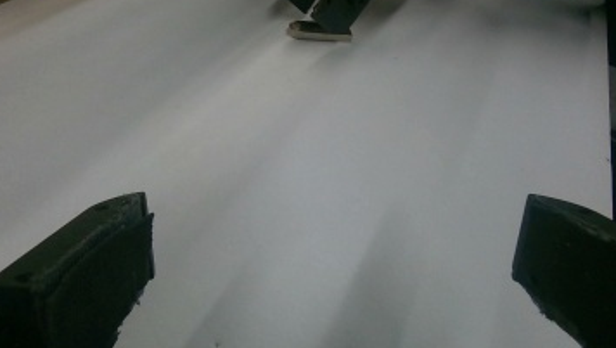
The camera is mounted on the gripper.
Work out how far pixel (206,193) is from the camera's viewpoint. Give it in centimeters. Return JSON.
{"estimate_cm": 15.4}
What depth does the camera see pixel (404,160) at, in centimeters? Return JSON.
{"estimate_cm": 18.4}
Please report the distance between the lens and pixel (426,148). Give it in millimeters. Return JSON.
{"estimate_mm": 192}
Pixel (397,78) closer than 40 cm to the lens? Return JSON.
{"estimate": true}
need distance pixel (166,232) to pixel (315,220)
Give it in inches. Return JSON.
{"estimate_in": 2.3}
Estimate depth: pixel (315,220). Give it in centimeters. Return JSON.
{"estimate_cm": 15.5}
